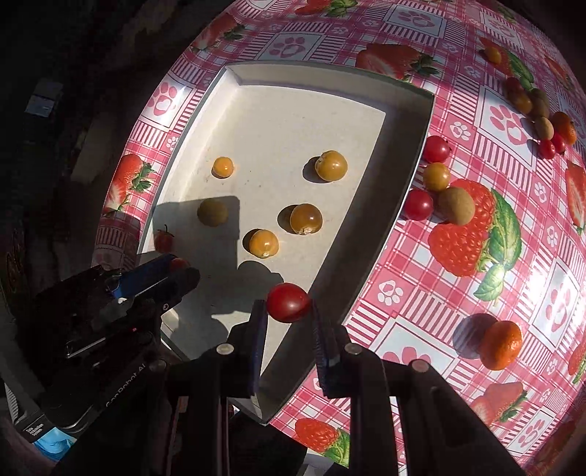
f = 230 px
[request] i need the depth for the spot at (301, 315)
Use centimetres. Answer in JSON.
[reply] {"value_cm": 12}
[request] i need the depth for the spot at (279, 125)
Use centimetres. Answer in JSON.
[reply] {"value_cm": 18}
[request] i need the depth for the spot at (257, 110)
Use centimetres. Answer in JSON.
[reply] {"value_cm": 19}
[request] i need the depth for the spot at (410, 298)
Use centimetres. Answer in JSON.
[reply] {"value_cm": 14}
